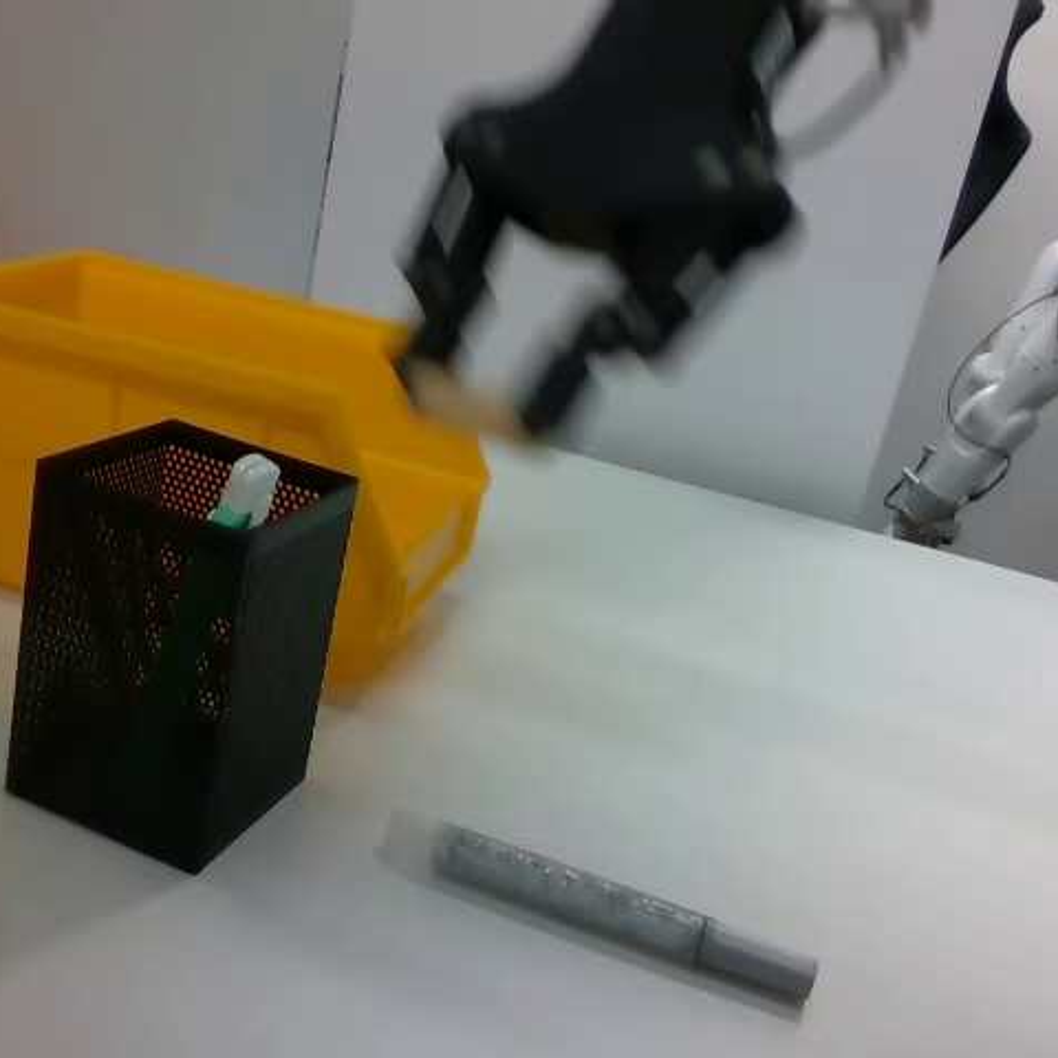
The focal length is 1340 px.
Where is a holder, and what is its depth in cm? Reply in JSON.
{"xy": [179, 642], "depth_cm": 37.6}
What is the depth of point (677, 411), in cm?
91.2
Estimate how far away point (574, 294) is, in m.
0.909
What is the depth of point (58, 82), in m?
0.635
